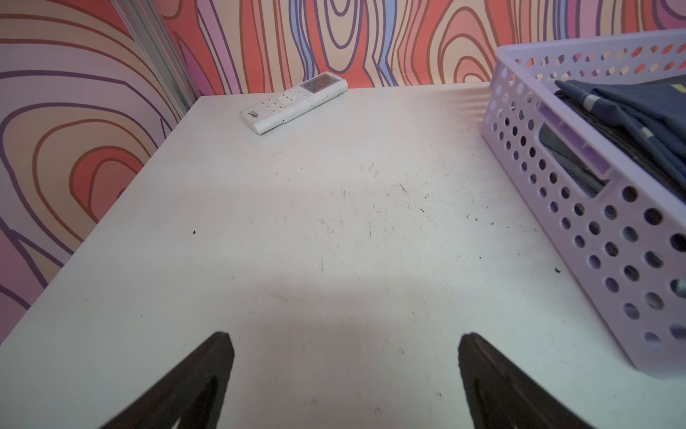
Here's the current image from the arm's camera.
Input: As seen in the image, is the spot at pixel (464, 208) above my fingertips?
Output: yep
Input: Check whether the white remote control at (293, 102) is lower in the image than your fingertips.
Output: nope
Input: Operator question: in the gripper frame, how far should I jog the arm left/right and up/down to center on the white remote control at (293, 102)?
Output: 69 mm left / 63 mm up
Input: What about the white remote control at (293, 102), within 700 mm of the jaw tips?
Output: yep
